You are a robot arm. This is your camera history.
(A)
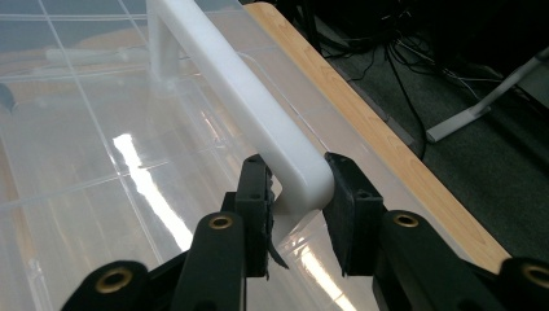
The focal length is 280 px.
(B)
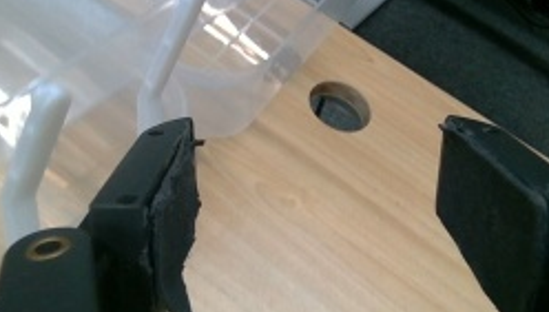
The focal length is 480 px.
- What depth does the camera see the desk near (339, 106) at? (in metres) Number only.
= 0.38
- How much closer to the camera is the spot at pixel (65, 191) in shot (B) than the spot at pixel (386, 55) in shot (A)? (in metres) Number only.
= 1.32
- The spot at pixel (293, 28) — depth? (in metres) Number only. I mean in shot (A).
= 0.52
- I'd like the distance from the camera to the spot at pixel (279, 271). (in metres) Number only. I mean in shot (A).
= 0.29
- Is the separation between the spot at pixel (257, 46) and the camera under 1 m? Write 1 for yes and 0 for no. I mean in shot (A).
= 1
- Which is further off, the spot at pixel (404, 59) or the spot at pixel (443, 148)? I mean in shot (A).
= spot at pixel (404, 59)
